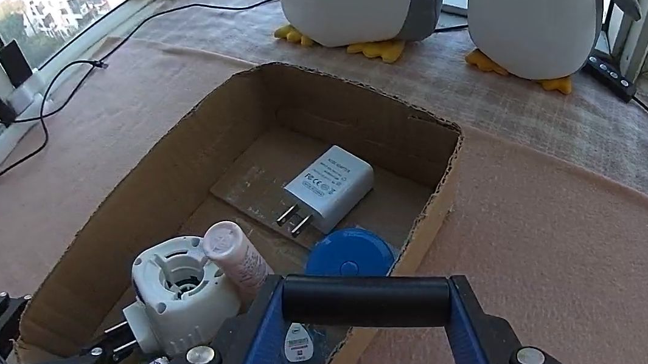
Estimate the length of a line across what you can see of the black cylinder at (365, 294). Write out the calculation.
True size ~ 1.6 cm
Endpoints: (365, 327), (366, 277)
Apparent size = sqrt((366 - 365)**2 + (327 - 277)**2) = 50 px
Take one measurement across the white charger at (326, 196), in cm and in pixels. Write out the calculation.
True size ~ 3.7 cm
Endpoints: (301, 172), (345, 214)
Apparent size = sqrt((345 - 301)**2 + (214 - 172)**2) = 61 px
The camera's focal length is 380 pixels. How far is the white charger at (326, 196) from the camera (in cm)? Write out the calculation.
Depth = focal length * true size / apparent size = 380 * 3.7 / 61 = 23.0 cm
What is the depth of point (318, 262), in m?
0.204
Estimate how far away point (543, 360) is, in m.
0.071
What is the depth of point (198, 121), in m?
0.236
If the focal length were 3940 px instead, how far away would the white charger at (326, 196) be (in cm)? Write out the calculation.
Depth = focal length * true size / apparent size = 3940 * 3.7 / 61 = 239.0 cm
